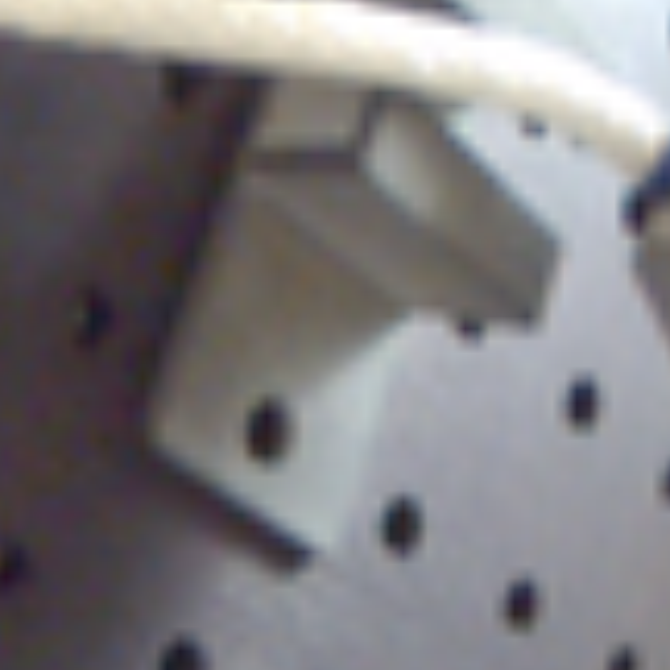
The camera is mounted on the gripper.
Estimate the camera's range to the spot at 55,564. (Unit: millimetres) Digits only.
149
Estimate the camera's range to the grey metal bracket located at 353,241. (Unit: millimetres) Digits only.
157
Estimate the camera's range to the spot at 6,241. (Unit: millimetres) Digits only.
143
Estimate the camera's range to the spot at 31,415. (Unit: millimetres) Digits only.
147
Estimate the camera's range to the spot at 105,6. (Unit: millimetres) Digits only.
130
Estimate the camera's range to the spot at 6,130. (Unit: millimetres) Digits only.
143
